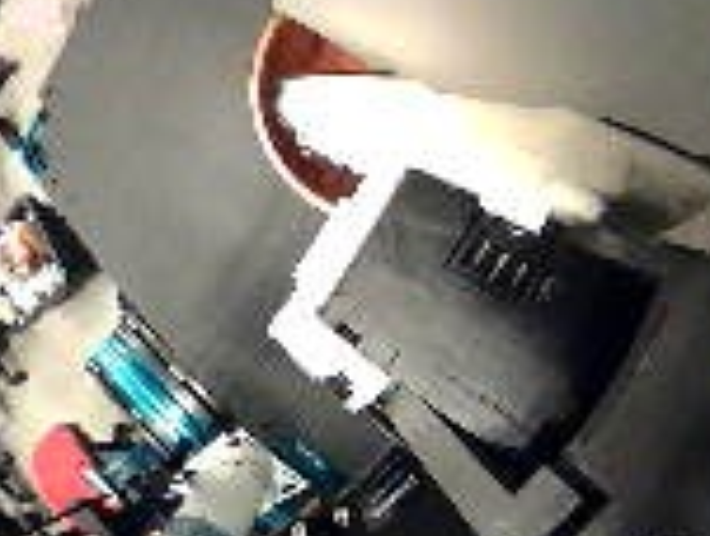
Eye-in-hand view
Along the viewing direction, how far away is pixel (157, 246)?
roughly 14.6in

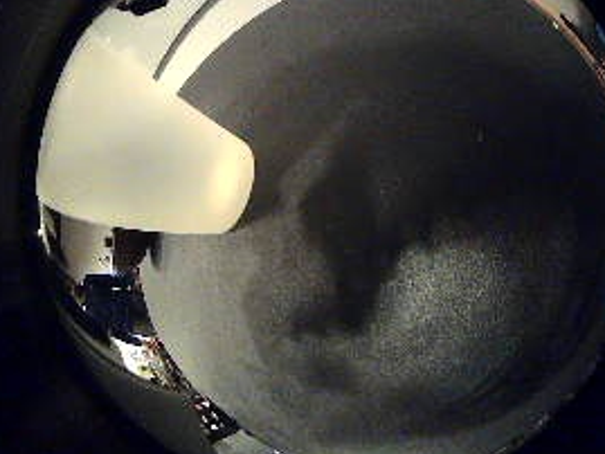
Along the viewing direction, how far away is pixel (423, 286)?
roughly 2.6in

